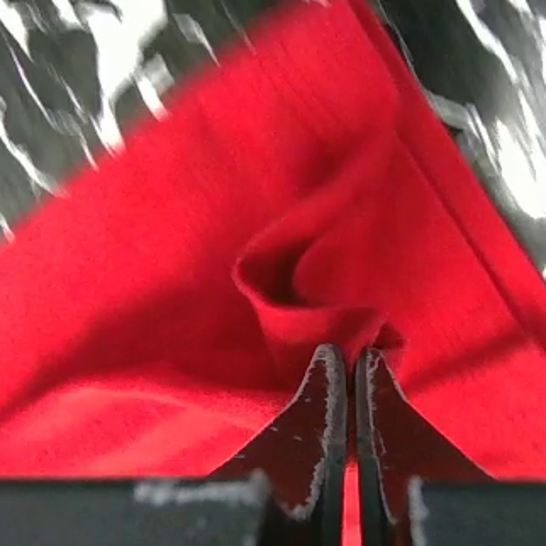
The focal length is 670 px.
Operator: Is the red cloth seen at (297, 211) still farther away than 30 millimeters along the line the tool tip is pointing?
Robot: Yes.
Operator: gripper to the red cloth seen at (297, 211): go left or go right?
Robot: Left.
